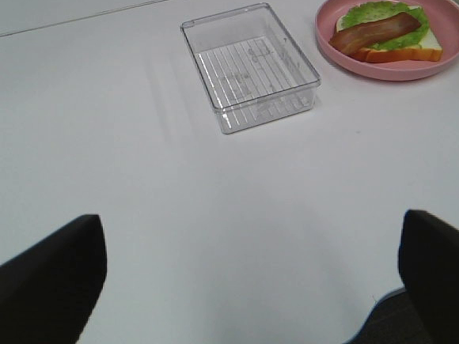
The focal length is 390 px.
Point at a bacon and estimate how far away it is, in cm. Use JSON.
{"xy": [349, 39], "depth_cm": 53.2}
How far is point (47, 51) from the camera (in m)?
0.60
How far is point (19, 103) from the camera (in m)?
0.53
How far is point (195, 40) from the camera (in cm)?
57.1
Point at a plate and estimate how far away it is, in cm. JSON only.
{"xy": [449, 23], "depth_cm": 56.6}
